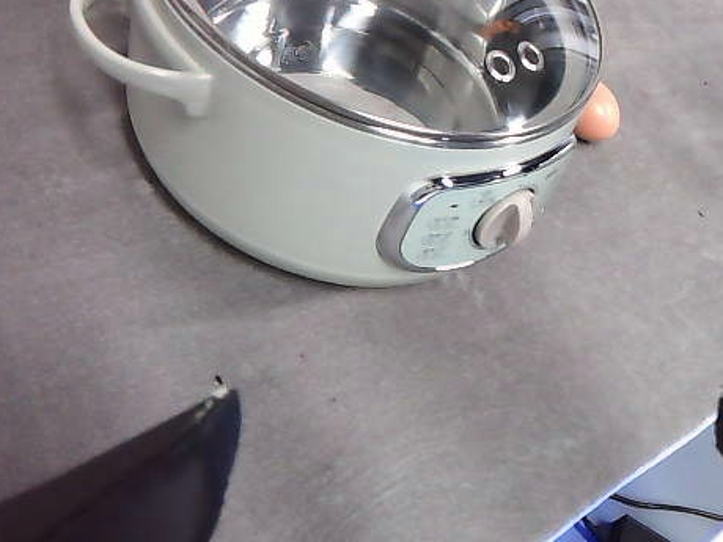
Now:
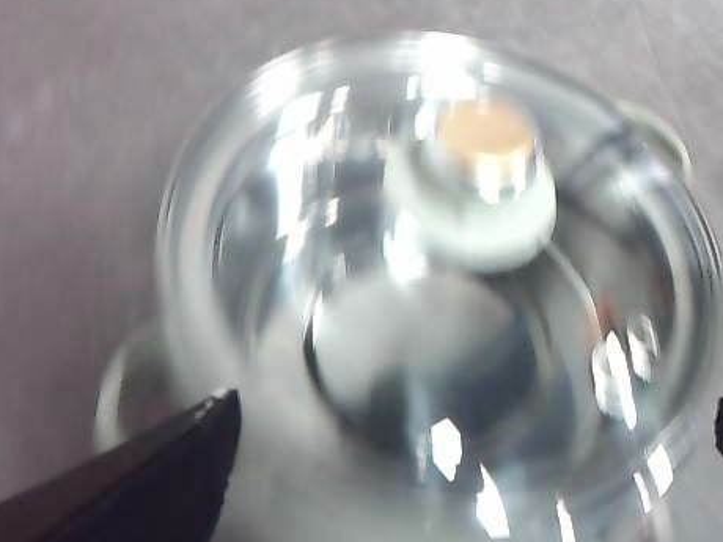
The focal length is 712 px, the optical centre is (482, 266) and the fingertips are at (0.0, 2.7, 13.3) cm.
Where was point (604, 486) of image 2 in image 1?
[480, 133]
